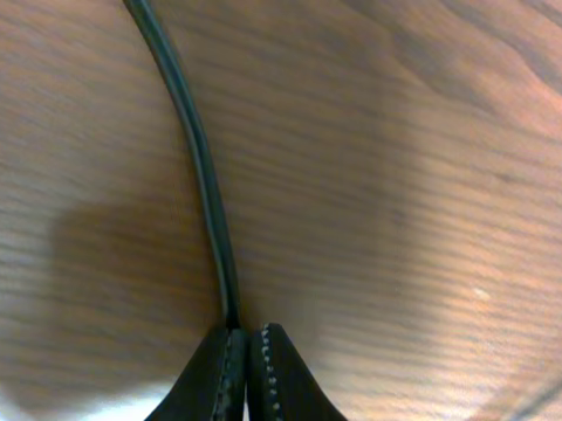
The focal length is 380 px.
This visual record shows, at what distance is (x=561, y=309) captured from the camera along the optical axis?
0.447ft

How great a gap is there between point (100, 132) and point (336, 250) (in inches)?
2.66

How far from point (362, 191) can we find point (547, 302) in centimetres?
8.0

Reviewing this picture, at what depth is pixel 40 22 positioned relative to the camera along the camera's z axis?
7.8 centimetres

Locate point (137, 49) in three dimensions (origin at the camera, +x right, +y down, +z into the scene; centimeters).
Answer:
(-3.3, -3.7, 8.5)

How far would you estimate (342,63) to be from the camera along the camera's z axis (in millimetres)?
102

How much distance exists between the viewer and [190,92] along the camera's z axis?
9.0cm

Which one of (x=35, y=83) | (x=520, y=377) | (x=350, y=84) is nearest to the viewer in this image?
(x=35, y=83)

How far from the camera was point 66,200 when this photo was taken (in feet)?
0.27

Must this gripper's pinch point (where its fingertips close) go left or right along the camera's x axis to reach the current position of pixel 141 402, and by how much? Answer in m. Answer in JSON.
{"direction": "left", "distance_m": 0.026}

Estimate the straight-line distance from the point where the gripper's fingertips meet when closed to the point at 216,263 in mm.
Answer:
22

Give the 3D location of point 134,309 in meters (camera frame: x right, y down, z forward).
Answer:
(-0.036, 0.024, 0.090)

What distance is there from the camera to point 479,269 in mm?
123

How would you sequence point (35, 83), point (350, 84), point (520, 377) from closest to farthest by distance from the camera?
point (35, 83) → point (350, 84) → point (520, 377)

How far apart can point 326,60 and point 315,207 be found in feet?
0.13

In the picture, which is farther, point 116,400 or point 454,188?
point 454,188

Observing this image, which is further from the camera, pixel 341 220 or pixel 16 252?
pixel 341 220

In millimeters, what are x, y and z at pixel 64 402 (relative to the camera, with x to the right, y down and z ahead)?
(-52, 47, 87)

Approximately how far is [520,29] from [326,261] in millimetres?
92

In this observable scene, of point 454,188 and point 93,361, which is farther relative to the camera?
point 454,188

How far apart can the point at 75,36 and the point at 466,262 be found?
0.12 metres

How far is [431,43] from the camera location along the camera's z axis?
11.0 cm

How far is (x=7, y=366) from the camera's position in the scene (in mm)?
82

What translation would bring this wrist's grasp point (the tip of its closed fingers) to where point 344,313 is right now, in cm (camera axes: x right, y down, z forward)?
(2.7, -0.5, 1.5)

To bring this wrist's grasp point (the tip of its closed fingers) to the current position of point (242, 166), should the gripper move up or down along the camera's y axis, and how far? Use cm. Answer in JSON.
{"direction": "up", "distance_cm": 4.5}

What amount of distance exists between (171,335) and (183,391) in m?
0.03

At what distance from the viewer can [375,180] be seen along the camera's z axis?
109 millimetres
